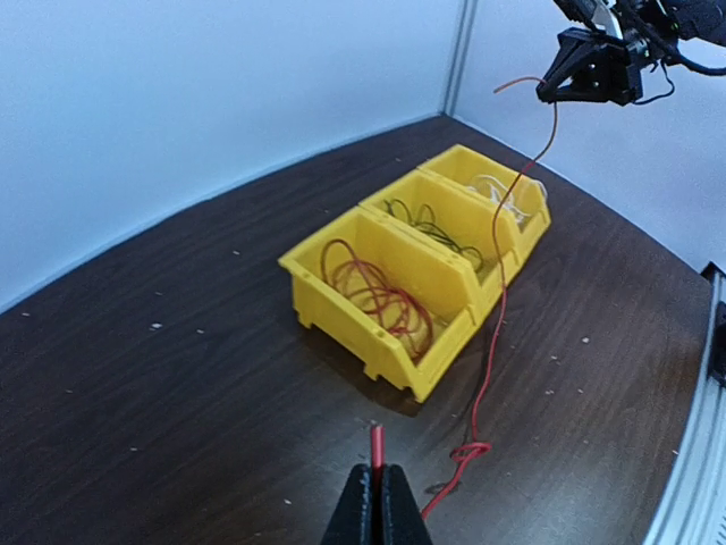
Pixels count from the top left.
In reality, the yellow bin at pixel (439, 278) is 131mm wide.
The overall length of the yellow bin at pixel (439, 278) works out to 184mm.
